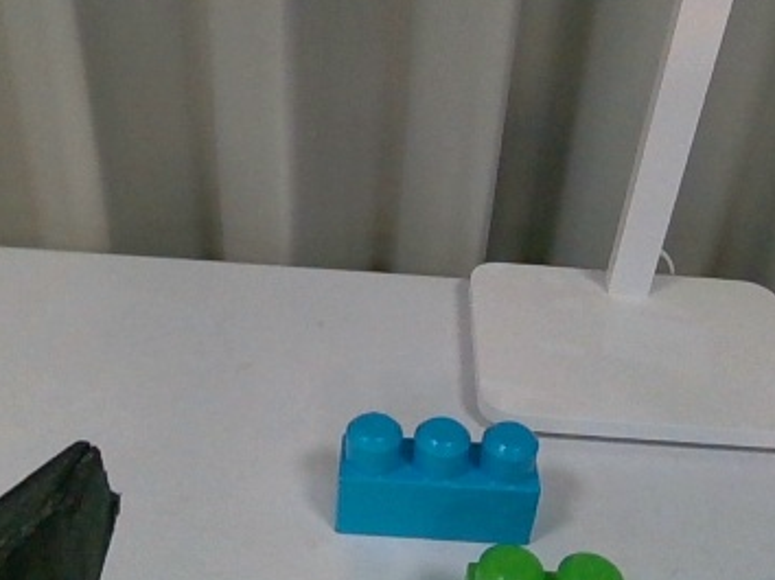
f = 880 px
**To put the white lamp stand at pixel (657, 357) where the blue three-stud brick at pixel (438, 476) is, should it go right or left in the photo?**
Left

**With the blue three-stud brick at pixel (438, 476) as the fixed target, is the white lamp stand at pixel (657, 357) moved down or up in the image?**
Down

